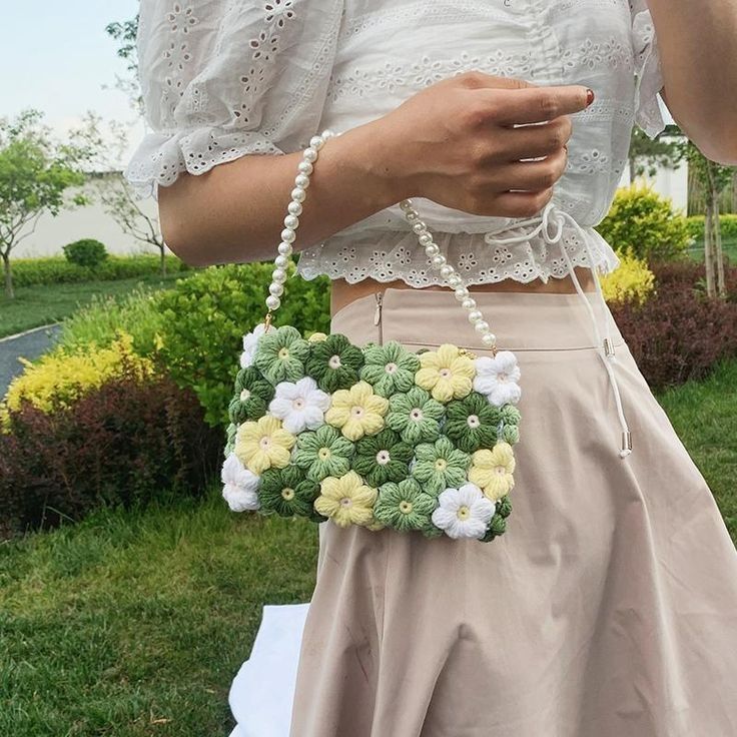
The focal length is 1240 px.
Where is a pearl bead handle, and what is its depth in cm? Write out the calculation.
Location: (410, 217)
Edges: (287, 207), (496, 337)
Apparent size = √((496 - 287)² + (337 - 207)²) = 246 px
True size ≈ 18.6 cm
Depth = focal length · true size / apparent size = 1240 · 18.6 / 246 = 93.8 cm
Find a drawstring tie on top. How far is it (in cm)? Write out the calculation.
Location: (557, 238)
Edges: (539, 214), (631, 451)
Apparent size = √((631 - 539)² + (451 - 214)²) = 254 px
True size ≈ 20.4 cm
Depth = focal length · true size / apparent size = 1240 · 20.4 / 254 = 99.6 cm
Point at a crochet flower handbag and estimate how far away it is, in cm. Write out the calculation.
Location: (373, 419)
Edges: (243, 352), (511, 488)
Apparent size = √((511 - 243)² + (488 - 352)²) = 301 px
True size ≈ 22.0 cm
Depth = focal length · true size / apparent size = 1240 · 22.0 / 301 = 90.6 cm
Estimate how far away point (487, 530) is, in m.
0.895
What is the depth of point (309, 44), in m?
0.960
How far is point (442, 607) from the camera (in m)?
0.929
